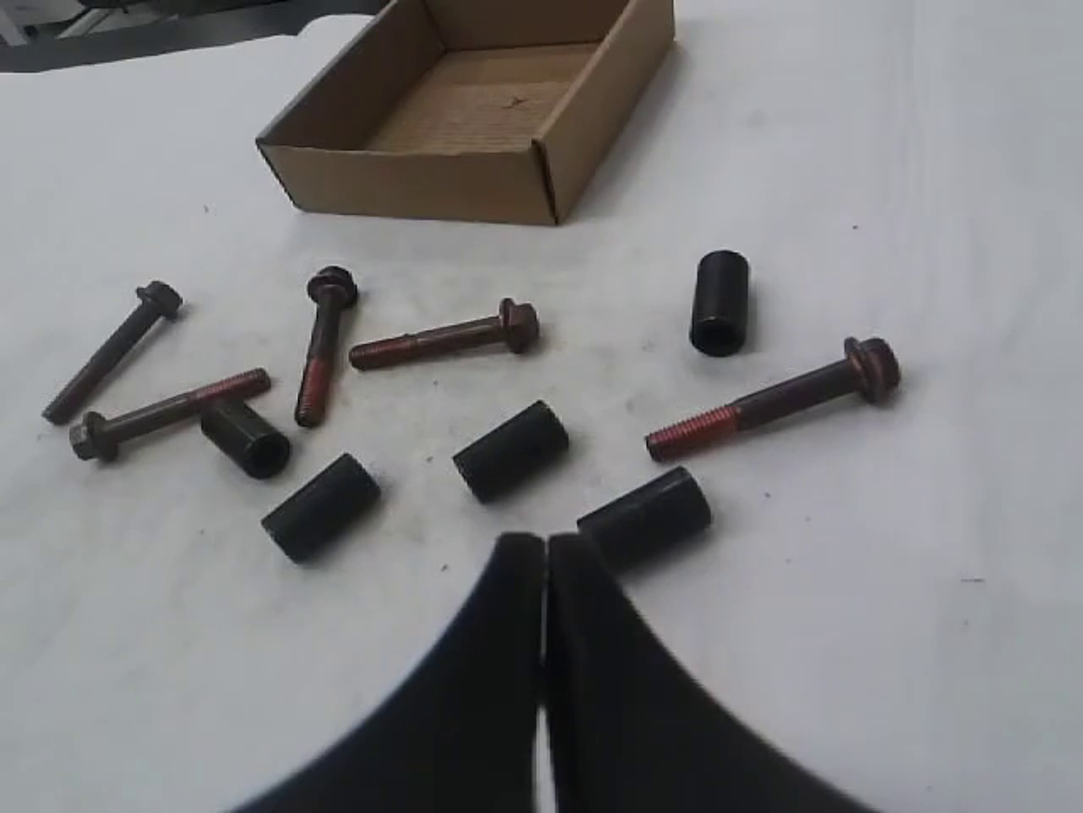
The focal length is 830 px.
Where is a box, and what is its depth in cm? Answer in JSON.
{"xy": [464, 109], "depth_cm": 43.6}
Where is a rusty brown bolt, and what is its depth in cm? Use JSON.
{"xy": [332, 288], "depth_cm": 34.0}
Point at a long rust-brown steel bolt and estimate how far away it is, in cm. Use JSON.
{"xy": [513, 329], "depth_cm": 29.5}
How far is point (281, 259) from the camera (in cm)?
38.7
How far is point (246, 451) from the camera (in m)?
0.28
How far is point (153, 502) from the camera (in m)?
0.30
